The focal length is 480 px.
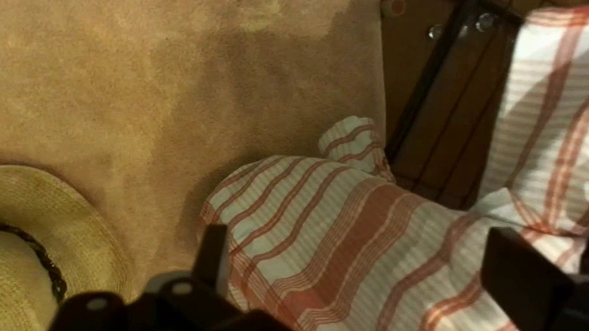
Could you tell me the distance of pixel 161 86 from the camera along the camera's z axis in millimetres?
494

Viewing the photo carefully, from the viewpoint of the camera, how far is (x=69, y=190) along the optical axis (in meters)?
0.471

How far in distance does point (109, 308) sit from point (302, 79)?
1.497ft

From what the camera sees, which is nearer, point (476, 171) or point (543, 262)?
point (543, 262)

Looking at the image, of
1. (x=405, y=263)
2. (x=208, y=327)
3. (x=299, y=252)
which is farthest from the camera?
(x=299, y=252)

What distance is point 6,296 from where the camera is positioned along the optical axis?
0.394 m

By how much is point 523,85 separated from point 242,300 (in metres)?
0.280

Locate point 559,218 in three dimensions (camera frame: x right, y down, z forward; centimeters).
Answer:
(14.6, 3.0, 27.2)

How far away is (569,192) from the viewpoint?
0.269 meters

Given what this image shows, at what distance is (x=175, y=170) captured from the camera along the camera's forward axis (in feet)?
1.720

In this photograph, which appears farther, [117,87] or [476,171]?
[476,171]

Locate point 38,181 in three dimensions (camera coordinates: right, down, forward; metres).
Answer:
(-0.257, 0.015, 0.462)

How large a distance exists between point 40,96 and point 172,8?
0.158 meters

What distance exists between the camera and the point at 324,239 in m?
0.381

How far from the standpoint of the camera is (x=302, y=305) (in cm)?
35.4

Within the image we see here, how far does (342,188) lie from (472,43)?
0.315m

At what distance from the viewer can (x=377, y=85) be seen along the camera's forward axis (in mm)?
567

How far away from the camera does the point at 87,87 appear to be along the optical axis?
1.555 ft

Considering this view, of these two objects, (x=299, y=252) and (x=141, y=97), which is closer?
(x=299, y=252)

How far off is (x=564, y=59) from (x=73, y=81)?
41.7cm

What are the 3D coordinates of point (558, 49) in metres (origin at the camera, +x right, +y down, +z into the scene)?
(0.145, -0.064, 0.278)

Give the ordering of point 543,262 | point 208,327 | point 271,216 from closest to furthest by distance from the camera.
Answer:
point 208,327, point 543,262, point 271,216

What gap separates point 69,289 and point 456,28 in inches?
20.67
